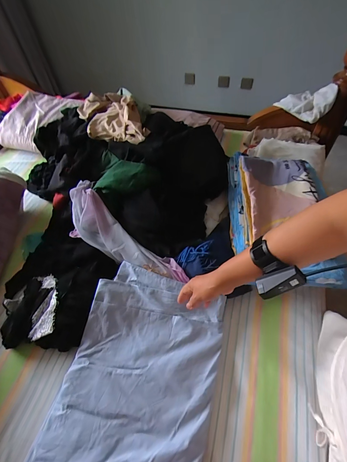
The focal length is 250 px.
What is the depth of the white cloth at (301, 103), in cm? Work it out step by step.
Edge pixels: (272, 105), (338, 88)
Actual span ≈ 28.2 cm
Apparent span = √((338 - 272)² + (105 - 88)²) = 68 px
Depth = focal length · actual span / apparent span = 250 · 28.2 / 68 = 103.7 cm
